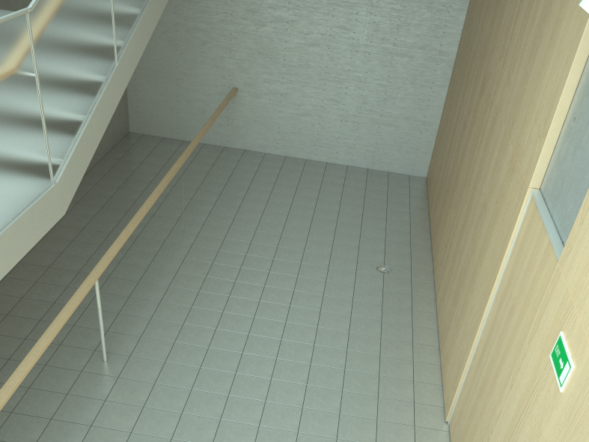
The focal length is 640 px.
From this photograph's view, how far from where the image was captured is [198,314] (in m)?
6.41

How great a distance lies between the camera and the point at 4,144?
401 cm

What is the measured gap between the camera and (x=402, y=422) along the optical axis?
204 inches

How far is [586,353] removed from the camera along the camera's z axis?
9.09ft

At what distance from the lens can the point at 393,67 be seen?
10129 mm

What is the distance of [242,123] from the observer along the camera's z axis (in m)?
10.7

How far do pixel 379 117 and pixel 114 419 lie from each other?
682 centimetres

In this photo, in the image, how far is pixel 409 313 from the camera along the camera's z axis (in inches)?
270

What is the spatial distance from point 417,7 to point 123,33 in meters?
5.08

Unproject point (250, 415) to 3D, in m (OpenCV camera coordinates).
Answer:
(-0.37, 1.54, 5.08)

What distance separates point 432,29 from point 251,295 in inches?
196

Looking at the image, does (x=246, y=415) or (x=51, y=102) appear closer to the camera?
(x=51, y=102)

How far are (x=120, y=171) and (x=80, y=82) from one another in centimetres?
450

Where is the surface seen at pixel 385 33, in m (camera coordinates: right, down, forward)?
(1.23, -2.40, 9.99)

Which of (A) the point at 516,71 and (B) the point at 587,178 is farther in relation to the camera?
(A) the point at 516,71

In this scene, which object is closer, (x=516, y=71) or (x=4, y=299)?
(x=516, y=71)

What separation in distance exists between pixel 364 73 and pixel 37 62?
253 inches

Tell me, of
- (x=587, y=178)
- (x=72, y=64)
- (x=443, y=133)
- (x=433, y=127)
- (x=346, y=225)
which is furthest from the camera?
(x=433, y=127)

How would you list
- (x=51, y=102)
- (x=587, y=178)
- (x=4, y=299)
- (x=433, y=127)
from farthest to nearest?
(x=433, y=127), (x=4, y=299), (x=51, y=102), (x=587, y=178)

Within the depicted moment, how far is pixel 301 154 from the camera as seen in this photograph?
10754mm

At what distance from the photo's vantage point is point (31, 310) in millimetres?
6156

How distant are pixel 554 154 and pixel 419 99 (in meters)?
6.06

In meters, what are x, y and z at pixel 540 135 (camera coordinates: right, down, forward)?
(1.57, -0.50, 4.46)
